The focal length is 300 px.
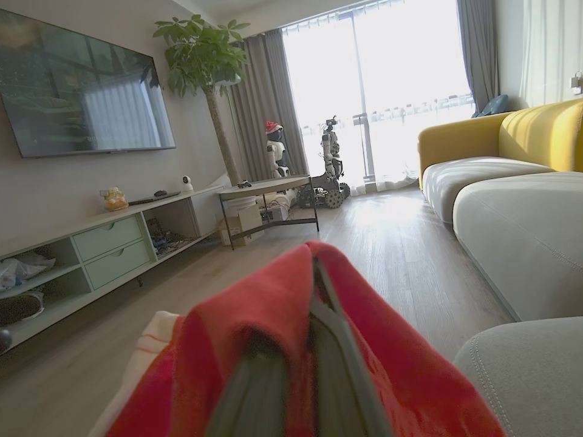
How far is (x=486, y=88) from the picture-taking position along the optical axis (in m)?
3.055

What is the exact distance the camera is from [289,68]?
3.757 meters

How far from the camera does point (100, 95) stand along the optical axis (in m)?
2.064

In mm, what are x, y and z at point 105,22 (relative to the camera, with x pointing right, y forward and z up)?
(-1424, 2290, 1509)

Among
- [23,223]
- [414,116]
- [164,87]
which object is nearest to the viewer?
[23,223]

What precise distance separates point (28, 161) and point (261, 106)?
2551 millimetres

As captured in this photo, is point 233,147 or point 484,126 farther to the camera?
point 233,147

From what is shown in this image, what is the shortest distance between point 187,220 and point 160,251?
32.5 cm

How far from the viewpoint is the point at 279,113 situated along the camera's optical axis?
3.708 meters

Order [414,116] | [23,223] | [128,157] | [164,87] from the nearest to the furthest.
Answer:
[23,223], [128,157], [164,87], [414,116]

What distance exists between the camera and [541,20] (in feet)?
6.840

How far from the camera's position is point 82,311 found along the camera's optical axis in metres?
1.690

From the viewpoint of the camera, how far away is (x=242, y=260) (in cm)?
202.0

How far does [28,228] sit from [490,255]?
2.110 metres

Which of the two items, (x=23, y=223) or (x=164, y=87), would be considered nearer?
(x=23, y=223)

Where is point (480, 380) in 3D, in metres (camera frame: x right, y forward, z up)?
(0.243, 0.377, -0.208)

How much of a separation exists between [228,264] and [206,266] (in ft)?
0.568

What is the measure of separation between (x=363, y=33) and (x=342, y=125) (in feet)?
3.469

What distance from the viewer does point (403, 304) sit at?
44.65 inches

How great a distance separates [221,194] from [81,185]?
0.862 meters

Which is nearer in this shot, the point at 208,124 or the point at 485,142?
the point at 485,142

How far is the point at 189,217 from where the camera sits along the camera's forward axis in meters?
2.175

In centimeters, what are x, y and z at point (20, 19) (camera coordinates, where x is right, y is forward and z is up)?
(-153.0, 165.8, 112.6)
